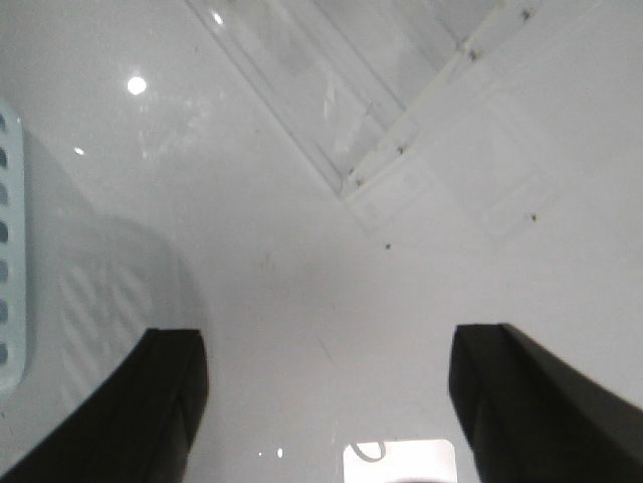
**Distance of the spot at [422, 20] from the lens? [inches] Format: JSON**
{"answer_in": 12.7}

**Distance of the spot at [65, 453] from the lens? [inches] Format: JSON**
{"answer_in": 2.9}

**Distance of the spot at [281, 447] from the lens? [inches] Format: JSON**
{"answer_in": 10.6}

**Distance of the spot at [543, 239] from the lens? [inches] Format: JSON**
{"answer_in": 11.7}

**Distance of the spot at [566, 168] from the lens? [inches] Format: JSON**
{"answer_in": 12.0}

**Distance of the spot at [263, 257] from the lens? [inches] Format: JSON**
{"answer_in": 11.3}

